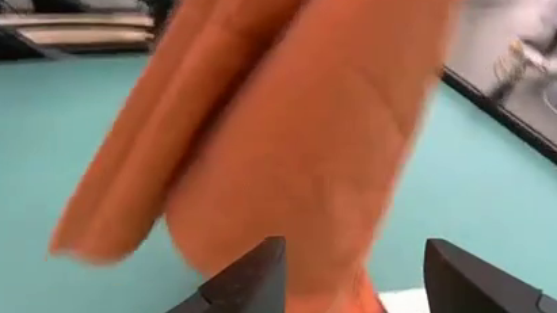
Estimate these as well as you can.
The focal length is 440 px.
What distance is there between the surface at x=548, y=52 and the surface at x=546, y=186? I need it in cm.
~301.1 centimeters
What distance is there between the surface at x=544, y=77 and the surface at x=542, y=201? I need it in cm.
~277.9 centimeters
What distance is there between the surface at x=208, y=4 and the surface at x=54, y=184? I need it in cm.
~27.5 centimeters
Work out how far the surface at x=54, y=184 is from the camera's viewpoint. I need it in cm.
36.5 centimeters or so.
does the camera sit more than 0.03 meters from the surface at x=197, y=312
yes
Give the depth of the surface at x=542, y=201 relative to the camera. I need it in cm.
Its depth is about 44.9 centimeters.
